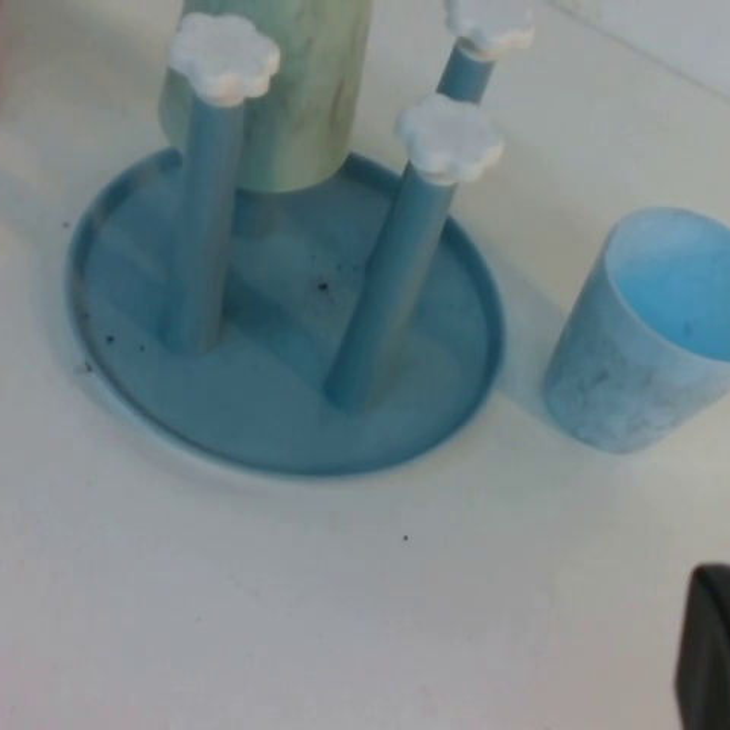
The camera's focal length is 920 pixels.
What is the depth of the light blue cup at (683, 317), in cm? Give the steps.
Actual size ≈ 10.2 cm
Edges: (616, 451), (727, 230)
Size in pixels = √((727 - 616)² + (451 - 230)²) = 247 px
Depth = focal length × actual size / size in pixels = 920 × 10.2 / 247 = 38.0 cm
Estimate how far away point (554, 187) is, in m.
0.499
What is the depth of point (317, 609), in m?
0.329
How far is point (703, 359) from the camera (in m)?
0.329
